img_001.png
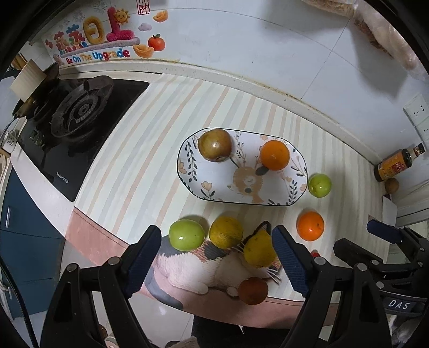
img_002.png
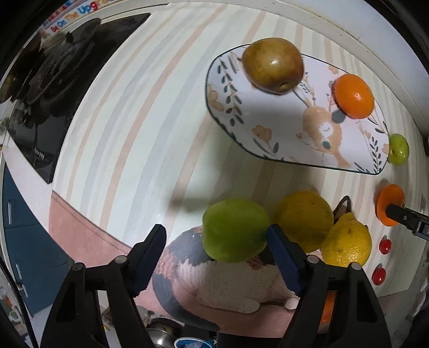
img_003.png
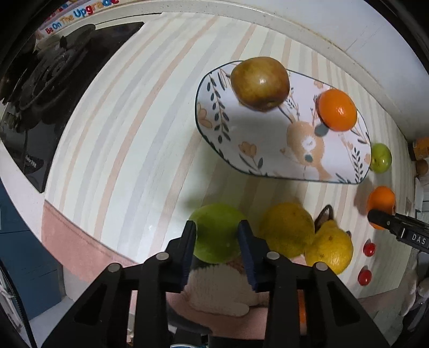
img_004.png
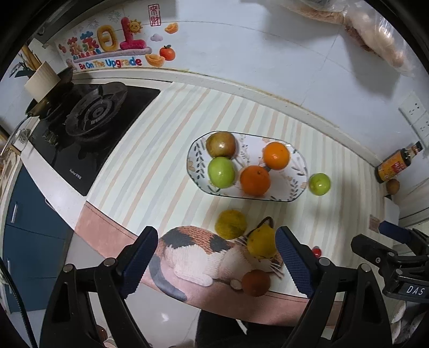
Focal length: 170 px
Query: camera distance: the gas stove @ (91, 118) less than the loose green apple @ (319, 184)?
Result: No
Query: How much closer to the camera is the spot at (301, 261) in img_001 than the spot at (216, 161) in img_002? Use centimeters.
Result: 10.0 centimetres
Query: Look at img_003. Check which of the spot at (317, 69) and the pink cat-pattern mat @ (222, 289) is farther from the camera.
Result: The spot at (317, 69)
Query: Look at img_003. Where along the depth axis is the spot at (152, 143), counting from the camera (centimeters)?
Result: Approximately 18.2 centimetres
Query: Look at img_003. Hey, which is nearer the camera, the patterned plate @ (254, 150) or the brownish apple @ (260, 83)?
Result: The brownish apple
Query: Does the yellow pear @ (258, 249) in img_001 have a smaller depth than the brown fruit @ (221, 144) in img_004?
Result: Yes
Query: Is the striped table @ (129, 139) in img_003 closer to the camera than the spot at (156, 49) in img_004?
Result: Yes
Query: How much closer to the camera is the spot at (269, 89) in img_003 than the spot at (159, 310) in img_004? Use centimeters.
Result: 68.7 centimetres
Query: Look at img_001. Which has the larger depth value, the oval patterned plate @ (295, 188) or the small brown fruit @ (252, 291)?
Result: The oval patterned plate
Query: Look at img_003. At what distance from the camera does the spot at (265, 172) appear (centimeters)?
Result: Approximately 16.0 centimetres
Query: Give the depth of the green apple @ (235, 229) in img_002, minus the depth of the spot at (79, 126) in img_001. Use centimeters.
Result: -20.4 centimetres
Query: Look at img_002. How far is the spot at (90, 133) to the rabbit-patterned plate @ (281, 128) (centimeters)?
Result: Approximately 24.9 centimetres
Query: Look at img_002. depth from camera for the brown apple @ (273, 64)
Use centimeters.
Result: Approximately 11.5 centimetres
